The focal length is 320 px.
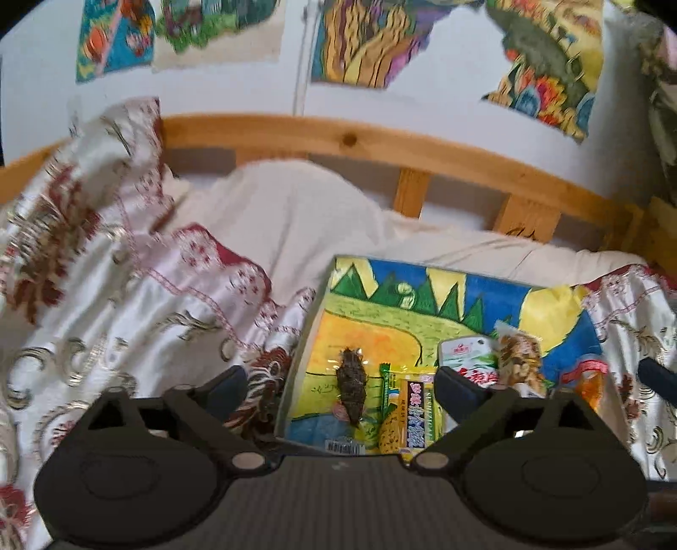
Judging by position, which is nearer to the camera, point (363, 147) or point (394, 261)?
point (394, 261)

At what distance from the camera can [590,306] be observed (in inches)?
14.40

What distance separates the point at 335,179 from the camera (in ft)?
1.39

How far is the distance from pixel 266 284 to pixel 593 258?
20.80 inches

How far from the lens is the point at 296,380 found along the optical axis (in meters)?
0.28

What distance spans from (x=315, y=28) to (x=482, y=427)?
55.7 centimetres

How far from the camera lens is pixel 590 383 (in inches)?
9.38

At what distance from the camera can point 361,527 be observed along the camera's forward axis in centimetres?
4.3

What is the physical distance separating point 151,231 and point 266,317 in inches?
6.94

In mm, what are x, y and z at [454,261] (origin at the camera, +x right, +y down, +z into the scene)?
(156, -46, 412)

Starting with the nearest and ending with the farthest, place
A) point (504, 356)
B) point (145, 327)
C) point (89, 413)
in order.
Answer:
point (89, 413) → point (145, 327) → point (504, 356)

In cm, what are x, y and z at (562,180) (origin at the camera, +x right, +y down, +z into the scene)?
(38.3, -19.9, 41.9)

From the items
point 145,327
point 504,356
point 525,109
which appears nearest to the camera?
point 145,327

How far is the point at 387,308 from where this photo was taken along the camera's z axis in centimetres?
37.5

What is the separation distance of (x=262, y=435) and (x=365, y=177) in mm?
393

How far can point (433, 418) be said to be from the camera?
10.13 inches

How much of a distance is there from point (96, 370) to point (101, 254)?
0.14 meters

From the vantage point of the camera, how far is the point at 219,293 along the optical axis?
0.987ft

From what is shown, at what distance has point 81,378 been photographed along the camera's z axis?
221mm

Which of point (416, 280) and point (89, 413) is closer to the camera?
point (89, 413)

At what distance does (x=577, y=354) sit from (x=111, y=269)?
56.4cm

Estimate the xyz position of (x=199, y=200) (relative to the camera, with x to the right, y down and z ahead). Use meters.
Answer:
(-0.191, -0.128, 0.383)

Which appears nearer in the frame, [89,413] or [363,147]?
[89,413]
